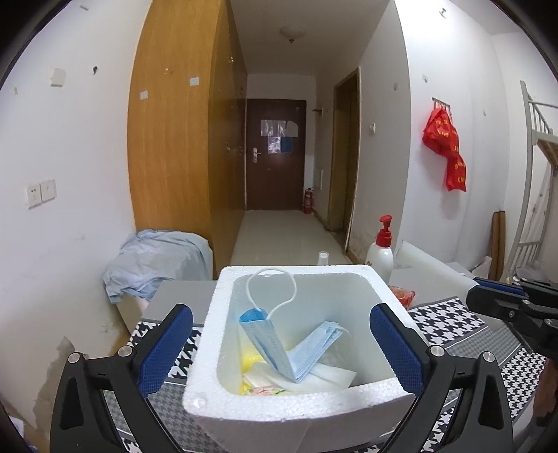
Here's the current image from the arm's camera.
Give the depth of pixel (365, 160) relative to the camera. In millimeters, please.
approx. 1764 millimeters
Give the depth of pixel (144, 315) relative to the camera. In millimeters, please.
approx. 359 millimeters
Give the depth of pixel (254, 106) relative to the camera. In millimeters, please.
approx. 3152 millimeters
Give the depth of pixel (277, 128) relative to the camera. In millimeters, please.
approx. 3340 millimeters
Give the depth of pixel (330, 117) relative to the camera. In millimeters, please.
approx. 2527 millimeters
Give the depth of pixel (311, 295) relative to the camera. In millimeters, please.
approx. 242 millimeters
